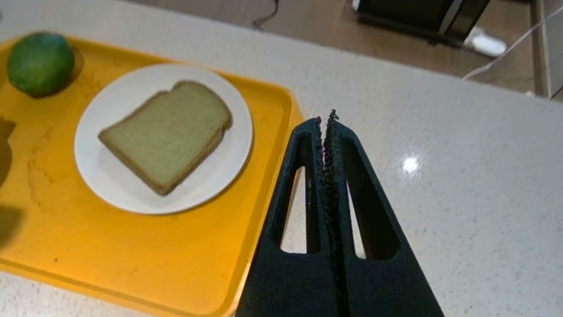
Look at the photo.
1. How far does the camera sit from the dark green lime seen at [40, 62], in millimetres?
476 millimetres
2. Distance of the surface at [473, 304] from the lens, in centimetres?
42.2 centimetres
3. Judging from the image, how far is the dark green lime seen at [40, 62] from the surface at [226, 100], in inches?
8.7 inches
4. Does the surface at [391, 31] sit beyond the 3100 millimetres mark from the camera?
No
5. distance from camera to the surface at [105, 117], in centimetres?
48.3 centimetres
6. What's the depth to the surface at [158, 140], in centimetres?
46.3 centimetres
